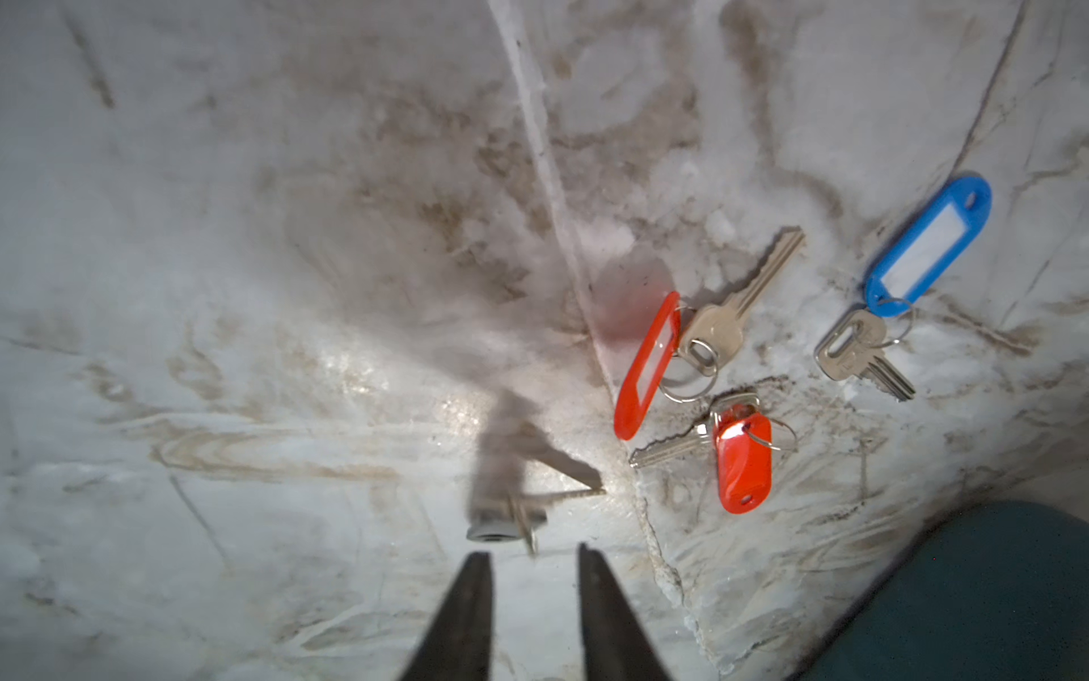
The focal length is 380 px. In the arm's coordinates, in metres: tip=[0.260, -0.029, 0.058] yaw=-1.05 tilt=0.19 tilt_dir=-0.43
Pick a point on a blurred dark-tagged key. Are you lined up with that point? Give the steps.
Blurred dark-tagged key: pixel (506, 512)
Where the gripper would land: (519, 452)
Offset right in the image ~ -0.005 m
Offset up in the image ~ -0.026 m
Image right, in the arm's axes = (cos(yaw), sin(yaw)) = (cos(-1.05), sin(-1.05)) = (0.498, -0.867)
Image up, in the arm's axes = (-sin(yaw), cos(yaw)) = (0.867, 0.498)
Move = offset right * image right + offset up * image up = -0.005 * (0.498, -0.867) + (-0.026) * (0.867, 0.498) = (-0.025, -0.009) m
Target = tip + move = (0.260, -0.029) + (-0.025, -0.009) = (0.235, -0.038) m
Length of the move = sqrt((-0.025)**2 + (-0.009)**2) = 0.027 m
Lined up (within 0.02 m)? 0.027 >= 0.02, so no
